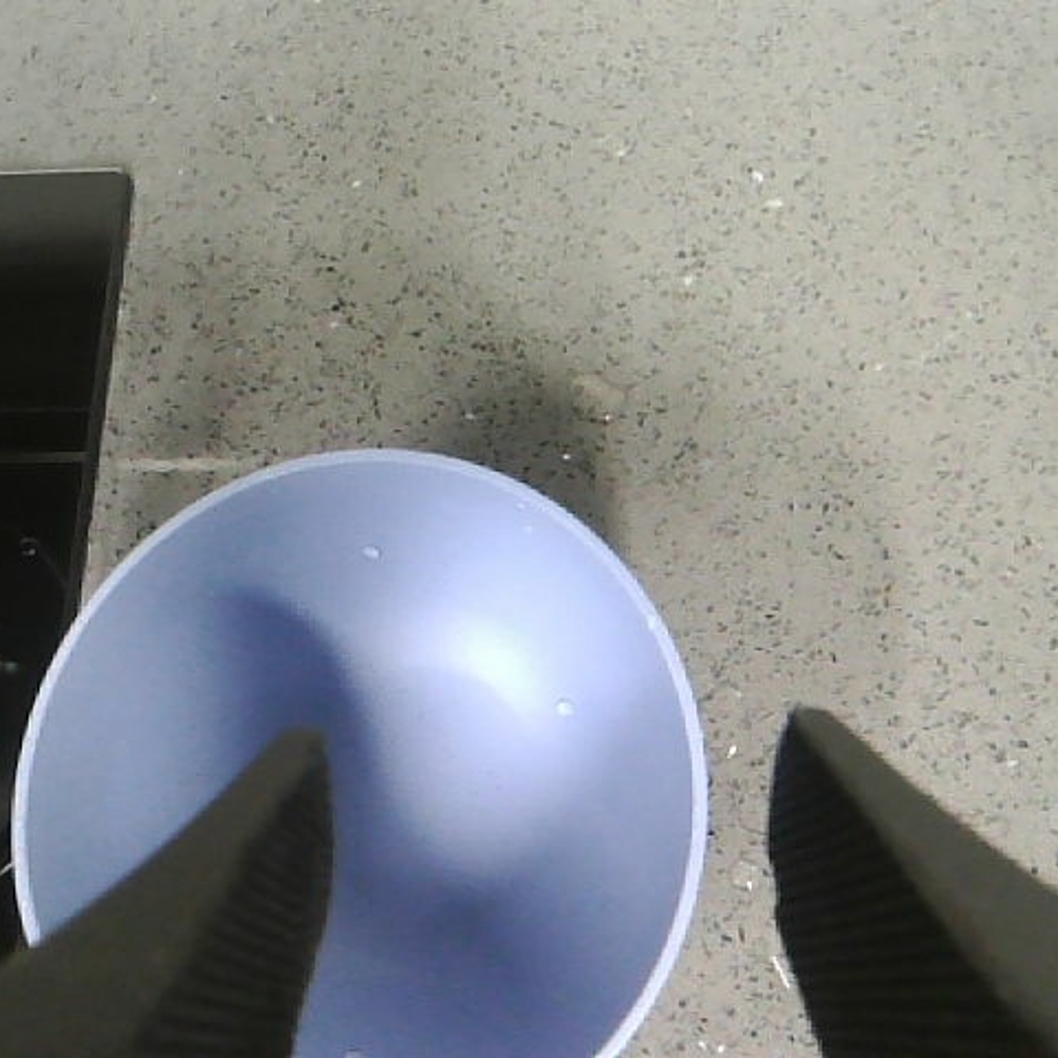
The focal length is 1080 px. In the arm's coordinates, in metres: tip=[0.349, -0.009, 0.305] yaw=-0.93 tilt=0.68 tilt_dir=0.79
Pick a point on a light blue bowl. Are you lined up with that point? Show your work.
Light blue bowl: pixel (360, 752)
Spot straight below the gripper: (634, 826)
Error right in the picture: about -0.076 m
Error up in the picture: about 0.023 m
Picture right, in the arm's axes = (cos(yaw), sin(yaw)) = (cos(-0.93), sin(-0.93)) = (0.598, -0.802)
Picture up, in the arm's axes = (-sin(yaw), cos(yaw)) = (0.802, 0.598)
Move = error right * picture right + error up * picture up = -0.076 * (0.598, -0.802) + 0.023 * (0.802, 0.598) = (-0.027, 0.075) m
New position = tip + move = (0.349, -0.009) + (-0.027, 0.075) = (0.322, 0.066) m
Length of the move = sqrt((-0.027)^2 + 0.075^2) = 0.080 m
Lined up (within 0.02 m)? 0.080 >= 0.02, so no
